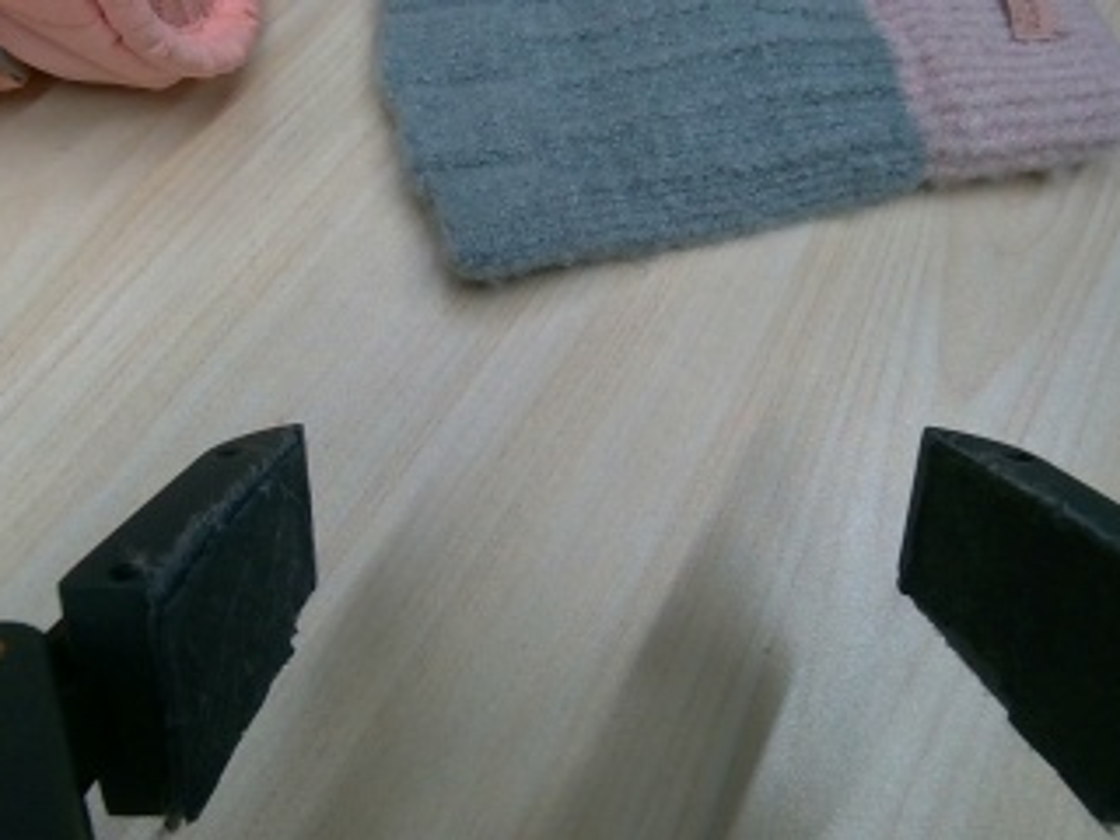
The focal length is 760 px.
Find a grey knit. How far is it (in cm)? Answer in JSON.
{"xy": [621, 127], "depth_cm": 14.6}
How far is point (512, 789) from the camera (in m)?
0.108
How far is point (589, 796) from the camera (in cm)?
10.8
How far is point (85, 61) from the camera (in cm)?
13.1
